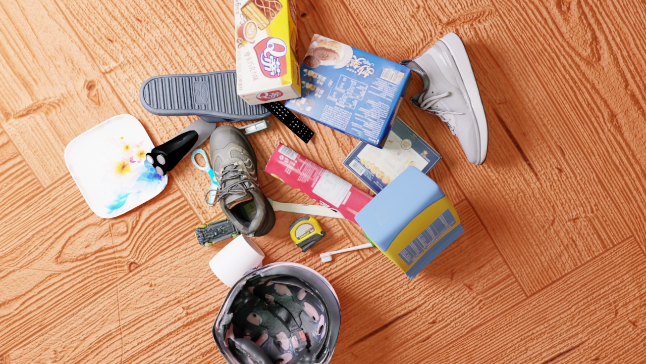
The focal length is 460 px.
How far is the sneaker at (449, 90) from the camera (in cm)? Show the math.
Opposite edges: (442, 36), (480, 164)
Physical span parallel to the image plane ≈ 26.3 cm
Span in the image = √((480 − 442)² + (164 − 36)²) = 134 px
Depth = focal length × physical span ÷ span in the image = 460 × 26.3 ÷ 134 = 90.3 cm
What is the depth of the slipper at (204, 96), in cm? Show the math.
Opposite edges: (151, 113), (263, 105)
Physical span parallel to the image plane ≈ 22.3 cm
Span in the image = √((263 − 151)² + (113 − 105)²) = 112 px
Depth = focal length × physical span ÷ span in the image = 460 × 22.3 ÷ 112 = 91.6 cm
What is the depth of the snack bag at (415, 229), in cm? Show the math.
Opposite edges: (379, 250), (443, 191)
Physical span parallel to the image plane ≈ 16.8 cm
Span in the image = √((443 − 379)² + (250 − 191)²) = 87 px
Depth = focal length × physical span ÷ span in the image = 460 × 16.8 ÷ 87 = 88.8 cm
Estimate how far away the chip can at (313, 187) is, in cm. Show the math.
Opposite edges: (271, 155), (362, 208)
Physical span parallel to the image plane ≈ 21.4 cm
Span in the image = √((362 − 271)² + (208 − 155)²) = 105 px
Depth = focal length × physical span ÷ span in the image = 460 × 21.4 ÷ 105 = 93.8 cm
